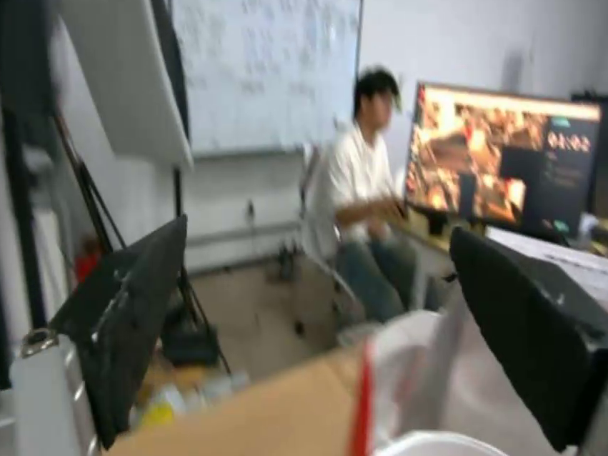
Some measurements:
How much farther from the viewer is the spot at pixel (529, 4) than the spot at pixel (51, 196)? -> 7.9 feet
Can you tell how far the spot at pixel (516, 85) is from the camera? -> 13.5 feet
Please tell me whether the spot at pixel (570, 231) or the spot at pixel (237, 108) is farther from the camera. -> the spot at pixel (237, 108)
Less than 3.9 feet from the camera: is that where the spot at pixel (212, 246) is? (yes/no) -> no
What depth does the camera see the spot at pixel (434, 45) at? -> 11.4 feet
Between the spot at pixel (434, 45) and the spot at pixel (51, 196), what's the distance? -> 11.0 feet
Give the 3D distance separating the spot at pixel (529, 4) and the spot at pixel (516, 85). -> 2.1 feet
